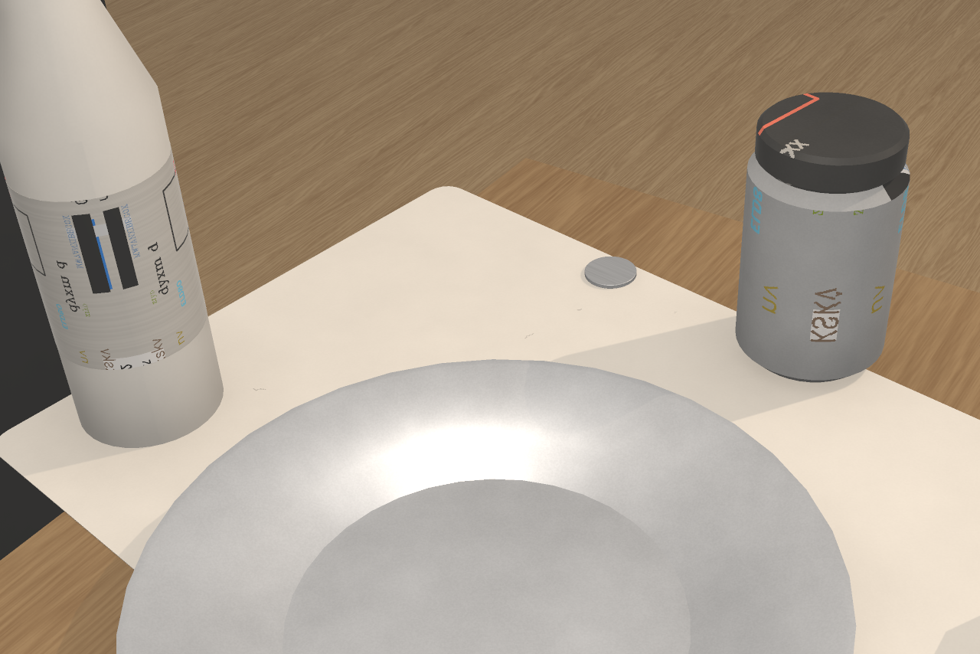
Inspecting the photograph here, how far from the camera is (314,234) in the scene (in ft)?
6.422

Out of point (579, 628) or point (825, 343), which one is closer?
point (579, 628)

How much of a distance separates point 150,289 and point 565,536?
0.179m

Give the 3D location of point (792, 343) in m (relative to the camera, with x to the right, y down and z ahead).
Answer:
(0.120, 0.007, 0.530)

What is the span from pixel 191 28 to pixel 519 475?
2256mm

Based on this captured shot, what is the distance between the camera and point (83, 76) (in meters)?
0.449

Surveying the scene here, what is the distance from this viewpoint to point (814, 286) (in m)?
0.511

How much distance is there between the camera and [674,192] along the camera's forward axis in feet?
6.564

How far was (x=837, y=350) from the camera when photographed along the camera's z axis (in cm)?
52.8

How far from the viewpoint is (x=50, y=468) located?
1.729ft

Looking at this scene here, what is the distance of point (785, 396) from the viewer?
21.23 inches

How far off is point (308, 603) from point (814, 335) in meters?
0.221

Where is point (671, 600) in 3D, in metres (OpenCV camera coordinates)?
(0.061, 0.092, 0.450)

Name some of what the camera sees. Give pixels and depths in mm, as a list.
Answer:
- jar [821,235]: 497 mm

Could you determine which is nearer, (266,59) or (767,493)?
(767,493)

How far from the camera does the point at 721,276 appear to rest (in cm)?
61.0

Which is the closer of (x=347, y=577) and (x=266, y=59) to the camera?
(x=347, y=577)

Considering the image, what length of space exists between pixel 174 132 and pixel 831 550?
195.5 cm
